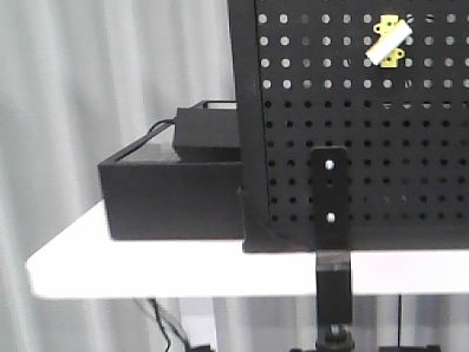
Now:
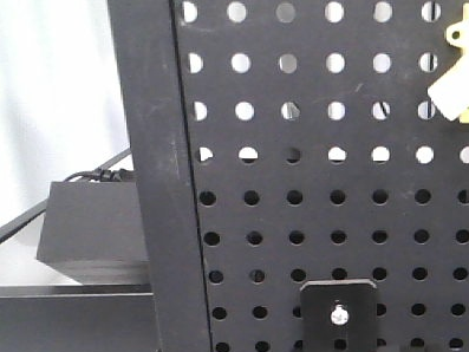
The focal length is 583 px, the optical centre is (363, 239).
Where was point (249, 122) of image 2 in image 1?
[288, 68]
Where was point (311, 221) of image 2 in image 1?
[315, 116]
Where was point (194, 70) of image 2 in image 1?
[264, 44]
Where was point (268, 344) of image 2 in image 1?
[295, 180]
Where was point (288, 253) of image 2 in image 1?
[305, 132]
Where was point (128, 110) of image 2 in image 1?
[234, 62]
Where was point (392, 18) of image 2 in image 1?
[351, 21]
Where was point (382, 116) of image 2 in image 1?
[347, 65]
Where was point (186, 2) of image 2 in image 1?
[261, 14]
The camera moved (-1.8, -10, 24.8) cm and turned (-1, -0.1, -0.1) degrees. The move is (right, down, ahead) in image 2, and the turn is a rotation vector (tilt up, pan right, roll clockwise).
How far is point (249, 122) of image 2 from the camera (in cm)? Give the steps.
Same point in image 1: (288, 68)
Lens distortion: small
With the camera's turn undone = (288, 68) rotated by (1, 0.1, 0.1) degrees = (289, 57)
Disparity in y = 57 − 122 = -65 px
Pixels from centre = 57 − 239 = -182 px
Depth = (focal length × move down − pixels from centre × move ahead) ÷ disparity = (583 × (-10) − (-182) × 24.8) ÷ (-65) = (-5830 − (-4513.6)) ÷ (-65) = -1316.4 ÷ (-65) = 20.3 cm
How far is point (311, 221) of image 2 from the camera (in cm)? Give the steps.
Same point in image 1: (315, 116)
Lens distortion: small
With the camera's turn undone = (315, 116) rotated by (1, 0.1, 0.1) degrees = (316, 105)
Disparity in y = 105 − 221 = -116 px
Pixels from centre = 105 − 239 = -134 px
Depth = (focal length × move down − pixels from centre × move ahead) ÷ disparity = (583 × (-10) − (-134) × 24.8) ÷ (-116) = (-5830 − (-3323.2)) ÷ (-116) = -2506.8 ÷ (-116) = 21.6 cm
